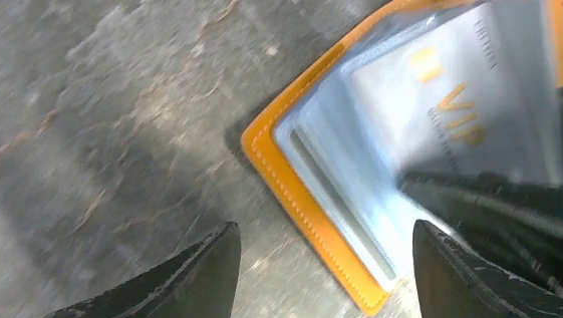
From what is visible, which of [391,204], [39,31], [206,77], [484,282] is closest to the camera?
[484,282]

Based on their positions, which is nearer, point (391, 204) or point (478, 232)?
point (478, 232)

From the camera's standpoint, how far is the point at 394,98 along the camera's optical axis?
0.157 m

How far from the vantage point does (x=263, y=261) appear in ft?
0.531

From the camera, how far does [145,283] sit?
0.310 ft

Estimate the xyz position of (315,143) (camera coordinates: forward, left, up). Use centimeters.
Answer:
(15.9, -1.3, 0.5)

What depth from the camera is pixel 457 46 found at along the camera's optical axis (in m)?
0.148

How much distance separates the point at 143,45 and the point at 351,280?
11.9 cm

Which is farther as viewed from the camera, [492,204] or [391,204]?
[391,204]

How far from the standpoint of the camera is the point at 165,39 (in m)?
0.137

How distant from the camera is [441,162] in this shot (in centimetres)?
16.5

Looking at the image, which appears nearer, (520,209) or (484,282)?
(484,282)

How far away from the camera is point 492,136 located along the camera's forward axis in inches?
6.21

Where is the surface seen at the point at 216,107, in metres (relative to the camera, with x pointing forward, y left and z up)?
(0.147, 0.021, 0.017)

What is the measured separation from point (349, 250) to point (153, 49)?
0.104 meters

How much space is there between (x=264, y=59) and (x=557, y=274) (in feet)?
0.396

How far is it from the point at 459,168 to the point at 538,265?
47 millimetres

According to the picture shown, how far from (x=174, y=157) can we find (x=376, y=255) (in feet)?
0.307

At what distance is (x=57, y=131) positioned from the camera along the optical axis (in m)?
0.127

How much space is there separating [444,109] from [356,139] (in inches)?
1.35

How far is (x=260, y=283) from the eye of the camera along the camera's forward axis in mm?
162

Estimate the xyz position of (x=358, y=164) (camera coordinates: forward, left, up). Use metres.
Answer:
(0.166, -0.030, -0.002)

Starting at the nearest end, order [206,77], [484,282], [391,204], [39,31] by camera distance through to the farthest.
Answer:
[484,282] → [39,31] → [206,77] → [391,204]
